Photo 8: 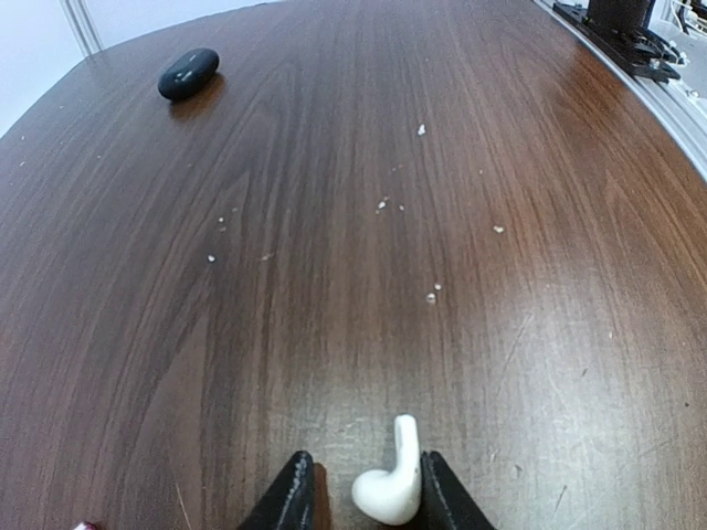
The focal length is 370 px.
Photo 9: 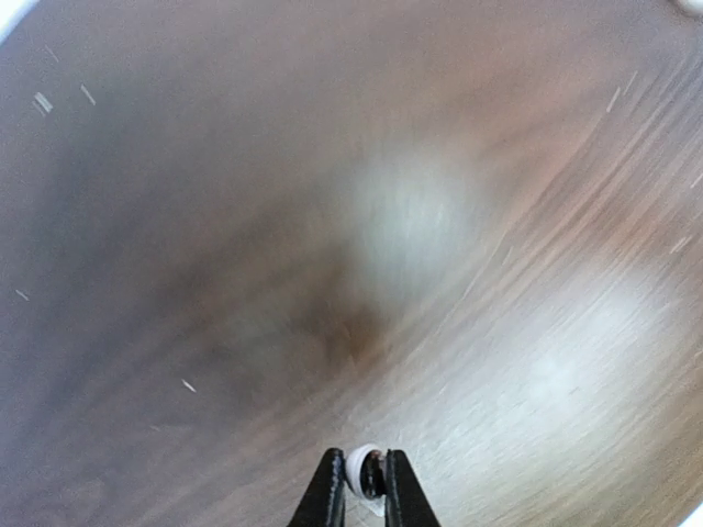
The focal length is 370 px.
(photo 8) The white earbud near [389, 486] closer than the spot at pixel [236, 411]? Yes
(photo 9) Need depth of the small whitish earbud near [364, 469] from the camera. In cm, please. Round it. 8
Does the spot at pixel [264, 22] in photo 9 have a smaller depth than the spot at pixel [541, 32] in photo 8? Yes
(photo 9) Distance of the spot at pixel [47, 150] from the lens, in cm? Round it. 18
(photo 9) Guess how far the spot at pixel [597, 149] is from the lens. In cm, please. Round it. 16
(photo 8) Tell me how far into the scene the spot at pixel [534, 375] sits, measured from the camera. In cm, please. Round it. 11
